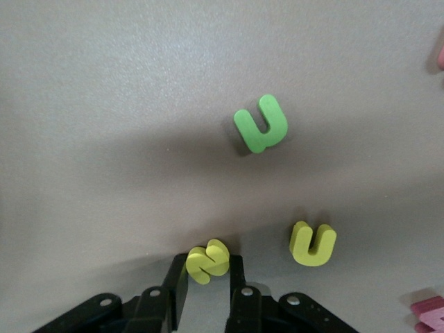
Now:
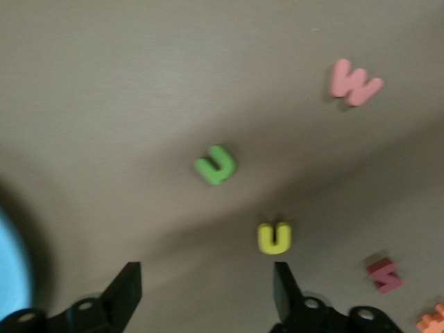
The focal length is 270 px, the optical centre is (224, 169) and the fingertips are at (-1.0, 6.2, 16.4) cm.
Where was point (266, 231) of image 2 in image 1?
[304, 233]
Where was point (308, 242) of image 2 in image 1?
[350, 258]
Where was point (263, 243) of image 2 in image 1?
[297, 249]
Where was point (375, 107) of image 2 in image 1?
out of view
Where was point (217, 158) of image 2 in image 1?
[266, 114]
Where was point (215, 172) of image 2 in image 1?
[258, 134]
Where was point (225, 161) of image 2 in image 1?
[274, 122]
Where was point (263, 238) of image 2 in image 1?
[298, 241]
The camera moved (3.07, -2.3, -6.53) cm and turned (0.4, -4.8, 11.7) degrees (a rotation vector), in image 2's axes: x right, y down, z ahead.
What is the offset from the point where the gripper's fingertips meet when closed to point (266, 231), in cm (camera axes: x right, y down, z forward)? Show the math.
In image 1: (304, 233)
Lens distortion: small
Corrected for the turn = (304, 233) rotated by (-0.4, 4.8, -11.7) degrees = (341, 217)
Shift in x = 341 − 266 = 75 px
Pixels from centre = 341 − 224 = 117 px
Depth = (focal length × move right − pixels from centre × move ahead) ÷ shift = (270 × 3.07 − 117 × (-6.53)) ÷ 75 = (828.9 − (-764.01)) ÷ 75 = 1592.91 ÷ 75 = 21.2 cm
Right of the camera = (x − centre x) × depth ÷ focal length = (266 − 224) × 21.2 ÷ 270 = 3.3 cm
Down from the camera = (y − centre y) × depth ÷ focal length = (231 − 169) × 21.2 ÷ 270 = 4.9 cm
Offset = (right, down, depth) − fingertips = (3.3, 4.9, 21.2) − (-1.0, 6.2, 16.4) = (4.3, -1.3, 4.8) cm
Between the fingers? no
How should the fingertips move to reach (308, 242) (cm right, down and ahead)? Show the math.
In image 1: (350, 258)
Lens distortion: small
Corrected for the turn = (350, 258) rotated by (-0.4, 4.8, -11.7) degrees = (396, 233)
Shift in x = 396 − 308 = 88 px
Pixels from centre = 396 − 224 = 172 px
Depth = (focal length × move right − pixels from centre × move ahead) ÷ shift = (270 × 3.07 − 172 × (-6.53)) ÷ 88 = (828.9 − (-1123.16)) ÷ 88 = 1952.06 ÷ 88 = 22.2 cm
Right of the camera = (x − centre x) × depth ÷ focal length = (308 − 224) × 22.2 ÷ 270 = 6.9 cm
Down from the camera = (y − centre y) × depth ÷ focal length = (242 − 169) × 22.2 ÷ 270 = 6.0 cm
Offset = (right, down, depth) − fingertips = (6.9, 6.0, 22.2) − (-1.0, 6.2, 16.4) = (7.9, -0.2, 5.8) cm
Between the fingers? no
